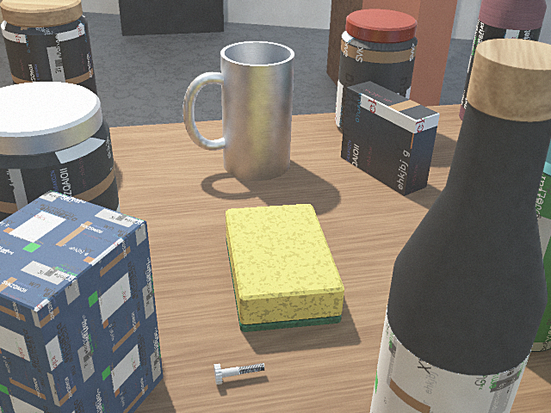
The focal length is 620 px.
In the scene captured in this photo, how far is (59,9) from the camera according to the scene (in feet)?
1.74

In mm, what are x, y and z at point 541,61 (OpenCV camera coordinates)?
(83, -45, 193)

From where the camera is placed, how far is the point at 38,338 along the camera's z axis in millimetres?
270

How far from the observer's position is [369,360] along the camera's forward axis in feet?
1.30

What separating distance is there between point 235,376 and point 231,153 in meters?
0.25

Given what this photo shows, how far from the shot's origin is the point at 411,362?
0.813 ft

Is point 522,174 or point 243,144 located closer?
point 522,174

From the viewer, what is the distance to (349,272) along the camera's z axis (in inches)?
18.56

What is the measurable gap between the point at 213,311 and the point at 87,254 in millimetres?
155

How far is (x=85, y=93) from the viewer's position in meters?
0.38

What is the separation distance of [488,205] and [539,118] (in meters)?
0.03

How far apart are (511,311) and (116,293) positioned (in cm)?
18.5

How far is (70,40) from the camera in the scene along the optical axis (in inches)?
21.42

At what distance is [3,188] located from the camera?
351 mm

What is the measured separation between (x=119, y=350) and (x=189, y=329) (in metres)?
0.09

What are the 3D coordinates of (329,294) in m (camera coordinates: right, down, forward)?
(0.035, 0.058, 0.408)

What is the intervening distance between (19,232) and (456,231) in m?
0.21

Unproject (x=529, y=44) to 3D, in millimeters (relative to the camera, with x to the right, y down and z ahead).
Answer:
(84, -54, 207)

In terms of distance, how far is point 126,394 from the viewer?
34.5cm
